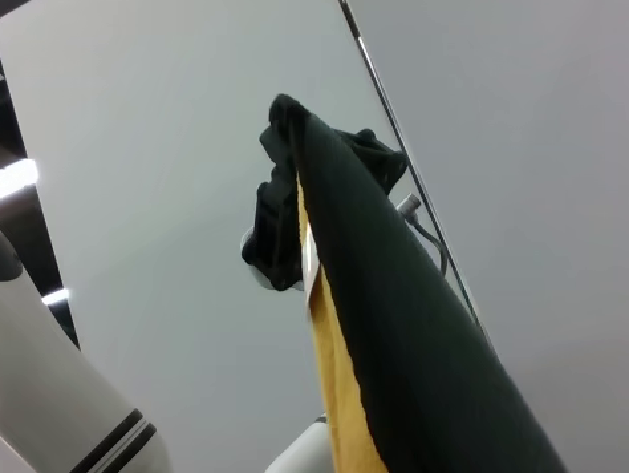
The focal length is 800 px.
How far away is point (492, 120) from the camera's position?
31.70 inches

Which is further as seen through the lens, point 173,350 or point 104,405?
point 173,350

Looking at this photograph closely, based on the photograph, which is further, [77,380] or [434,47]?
[434,47]

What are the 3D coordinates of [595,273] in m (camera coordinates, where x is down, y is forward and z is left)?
(0.034, 0.748, -0.256)

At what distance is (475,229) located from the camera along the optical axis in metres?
0.784

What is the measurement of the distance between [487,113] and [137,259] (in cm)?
39.5

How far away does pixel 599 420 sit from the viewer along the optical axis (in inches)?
28.00

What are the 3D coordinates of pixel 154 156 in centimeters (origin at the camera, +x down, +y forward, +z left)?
(-8.9, 89.3, 17.8)

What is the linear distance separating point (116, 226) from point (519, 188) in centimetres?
42.9

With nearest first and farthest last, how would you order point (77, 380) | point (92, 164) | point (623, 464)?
point (77, 380)
point (623, 464)
point (92, 164)

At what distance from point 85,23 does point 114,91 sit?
103mm

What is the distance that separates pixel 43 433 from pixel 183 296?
1.176 ft

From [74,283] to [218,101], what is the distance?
25.5 cm

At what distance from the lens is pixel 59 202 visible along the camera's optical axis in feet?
2.998

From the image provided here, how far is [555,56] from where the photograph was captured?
0.804 meters

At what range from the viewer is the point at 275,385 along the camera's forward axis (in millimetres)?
786

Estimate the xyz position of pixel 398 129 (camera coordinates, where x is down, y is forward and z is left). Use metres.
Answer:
(-0.107, 0.818, -0.085)

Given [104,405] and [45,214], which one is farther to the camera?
[45,214]

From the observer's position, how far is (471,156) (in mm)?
803

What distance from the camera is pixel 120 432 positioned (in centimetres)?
50.0

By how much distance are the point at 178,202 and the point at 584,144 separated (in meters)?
0.416

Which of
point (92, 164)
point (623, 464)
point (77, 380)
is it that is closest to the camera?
point (77, 380)

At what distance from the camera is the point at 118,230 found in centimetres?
88.2
